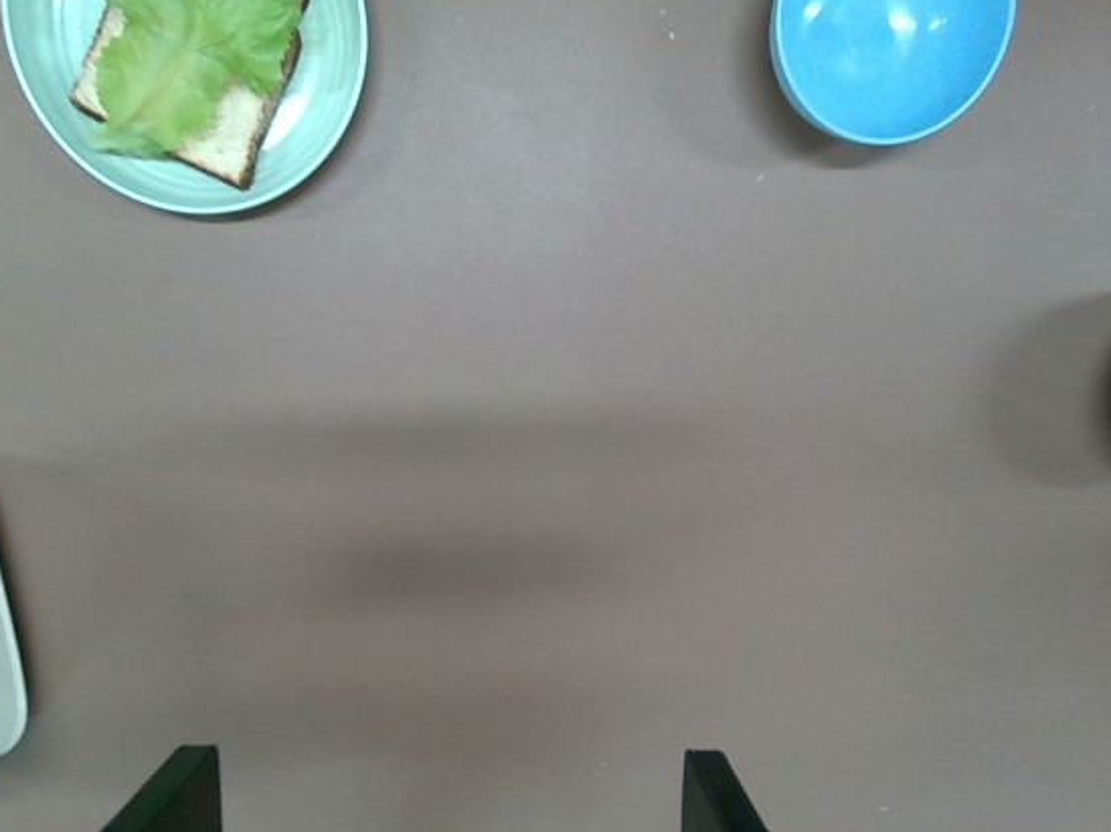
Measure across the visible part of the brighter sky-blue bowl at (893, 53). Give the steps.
True span ≈ 12.6 cm
Opposite edges: (772, 60), (1000, 60)
Span in the image = 1000 - 772 = 228 px
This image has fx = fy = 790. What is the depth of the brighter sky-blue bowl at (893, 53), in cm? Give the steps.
Depth = focal length × true span / span in the image = 790 × 12.6 / 228 = 43.7 cm
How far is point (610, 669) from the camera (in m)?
0.569
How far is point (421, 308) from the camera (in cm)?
49.9
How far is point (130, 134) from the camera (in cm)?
44.9
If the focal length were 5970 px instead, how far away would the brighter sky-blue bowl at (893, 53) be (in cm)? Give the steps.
Depth = focal length × true span / span in the image = 5970 × 12.6 / 228 = 329.9 cm
